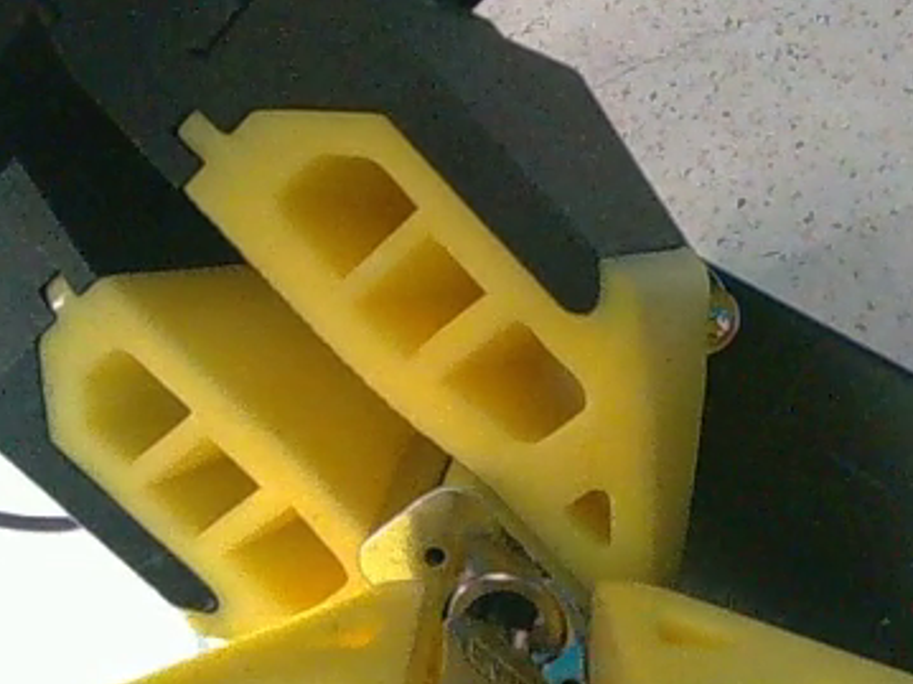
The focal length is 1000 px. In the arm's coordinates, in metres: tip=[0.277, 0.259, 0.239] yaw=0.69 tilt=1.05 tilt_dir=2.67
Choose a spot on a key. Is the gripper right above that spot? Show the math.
Key: at (532, 664)
Spot straight below the gripper: (512, 631)
Gap right in the image ≈ 0.000 m
Gap up in the image ≈ -0.003 m
Image right, in the arm's axes = (cos(yaw), sin(yaw)) = (cos(0.69), sin(0.69)) = (0.771, 0.637)
Image up, in the arm's axes = (-sin(yaw), cos(yaw)) = (-0.637, 0.771)
Move = gap right * image right + gap up * image up = 0.000 * (0.771, 0.637) + (-0.003) * (-0.637, 0.771) = (0.002, -0.002) m
Target = tip + move = (0.277, 0.259) + (0.002, -0.002) = (0.279, 0.257) m
Distance to move = sqrt(0.002^2 + (-0.002)^2) = 0.003 m
Lined up (within 0.02 m)? 0.003 < 0.02, so yes
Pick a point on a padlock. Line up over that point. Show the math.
Padlock: at (418, 537)
Spot straight below the gripper: (512, 631)
Gap right in the image ≈ -0.009 m
Gap up in the image ≈ 0.008 m
Image right, in the arm's axes = (cos(yaw), sin(yaw)) = (cos(0.69), sin(0.69)) = (0.771, 0.637)
Image up, in the arm's axes = (-sin(yaw), cos(yaw)) = (-0.637, 0.771)
Move = gap right * image right + gap up * image up = -0.009 * (0.771, 0.637) + 0.008 * (-0.637, 0.771) = (-0.012, 0.000) m
Target = tip + move = (0.277, 0.259) + (-0.012, 0.000) = (0.265, 0.259) m
Distance to move = sqrt((-0.012)^2 + 0.000^2) = 0.012 m
Lined up before moving (within 0.02 m)? 0.012 < 0.02, so yes
